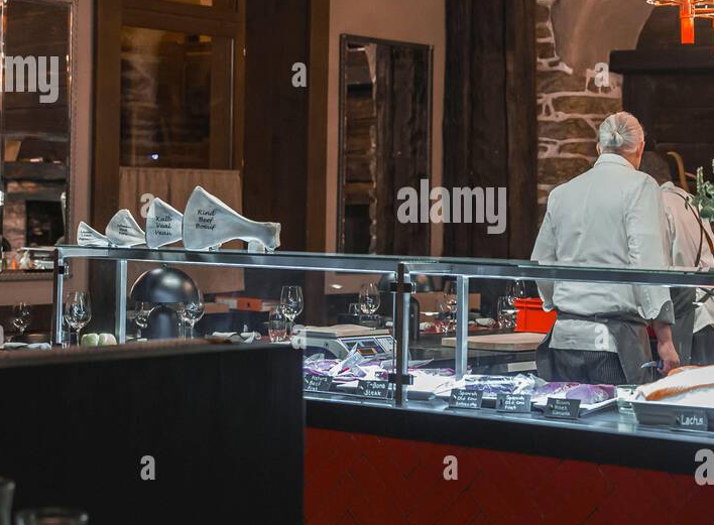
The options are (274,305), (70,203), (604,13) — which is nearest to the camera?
(274,305)

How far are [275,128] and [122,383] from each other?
257 inches

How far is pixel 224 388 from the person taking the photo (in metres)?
2.97

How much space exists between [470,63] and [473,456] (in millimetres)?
6151

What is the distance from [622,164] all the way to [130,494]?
274 cm

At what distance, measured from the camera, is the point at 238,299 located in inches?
199

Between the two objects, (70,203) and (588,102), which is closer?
(70,203)

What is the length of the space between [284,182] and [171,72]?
928mm

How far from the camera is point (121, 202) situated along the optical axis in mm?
8468

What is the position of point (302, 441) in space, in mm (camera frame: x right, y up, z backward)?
(-111, -363, -3120)

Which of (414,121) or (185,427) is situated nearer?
(185,427)

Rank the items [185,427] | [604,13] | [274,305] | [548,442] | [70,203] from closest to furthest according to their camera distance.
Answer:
[185,427] → [548,442] → [274,305] → [70,203] → [604,13]

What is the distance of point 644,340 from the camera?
4.25 meters

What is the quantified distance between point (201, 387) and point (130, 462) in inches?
8.6

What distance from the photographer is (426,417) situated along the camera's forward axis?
13.5 ft

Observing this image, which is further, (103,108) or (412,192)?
(412,192)

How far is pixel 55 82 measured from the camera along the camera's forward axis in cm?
800

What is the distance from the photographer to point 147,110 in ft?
29.6

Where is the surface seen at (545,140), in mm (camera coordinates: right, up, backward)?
(1212, 787, -9854)

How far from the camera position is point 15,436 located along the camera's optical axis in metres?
2.58

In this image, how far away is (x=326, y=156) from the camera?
9252mm

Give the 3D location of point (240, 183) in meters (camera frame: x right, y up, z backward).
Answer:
(-0.70, 0.47, -9.26)

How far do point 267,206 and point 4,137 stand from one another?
1.93 m
